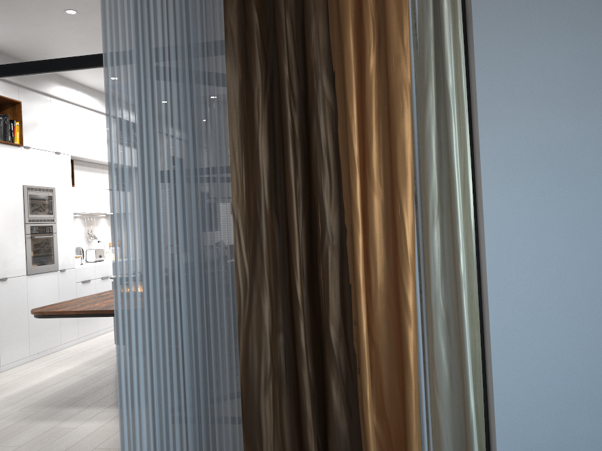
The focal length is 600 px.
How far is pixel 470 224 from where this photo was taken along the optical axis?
2.04 metres

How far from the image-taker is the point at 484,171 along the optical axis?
210 cm

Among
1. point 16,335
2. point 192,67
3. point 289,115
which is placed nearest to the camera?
point 289,115

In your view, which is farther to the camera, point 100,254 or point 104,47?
point 100,254

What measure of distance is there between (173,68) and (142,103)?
0.58 feet

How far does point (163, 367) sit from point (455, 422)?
1.07m

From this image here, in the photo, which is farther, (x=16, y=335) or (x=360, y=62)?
(x=16, y=335)

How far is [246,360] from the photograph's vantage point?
2.04m

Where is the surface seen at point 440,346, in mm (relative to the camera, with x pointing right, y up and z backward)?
(469, -408, -2043)

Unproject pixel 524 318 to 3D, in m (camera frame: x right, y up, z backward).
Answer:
(0.77, -0.32, -2.08)

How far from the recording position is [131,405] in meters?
2.30

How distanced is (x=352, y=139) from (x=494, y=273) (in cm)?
68

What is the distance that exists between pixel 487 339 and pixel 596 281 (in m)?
0.42

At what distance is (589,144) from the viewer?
2034mm

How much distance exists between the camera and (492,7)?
82.1 inches

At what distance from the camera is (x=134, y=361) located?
229 cm

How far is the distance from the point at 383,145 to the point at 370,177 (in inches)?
4.7

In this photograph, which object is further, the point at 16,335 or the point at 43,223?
the point at 43,223

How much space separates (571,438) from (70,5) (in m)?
2.62

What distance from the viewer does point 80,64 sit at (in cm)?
260

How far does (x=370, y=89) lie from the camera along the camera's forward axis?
2.07 meters

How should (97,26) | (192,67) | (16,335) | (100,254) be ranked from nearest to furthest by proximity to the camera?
(192,67) → (97,26) → (16,335) → (100,254)

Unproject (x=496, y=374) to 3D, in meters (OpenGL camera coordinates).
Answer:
(0.67, -0.52, -2.10)
